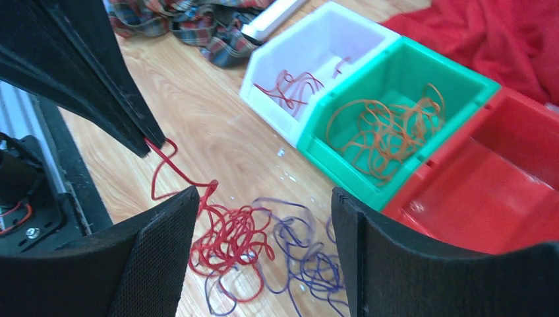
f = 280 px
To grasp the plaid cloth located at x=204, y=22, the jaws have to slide left.
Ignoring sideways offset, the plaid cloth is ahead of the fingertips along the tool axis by 41.5 cm.
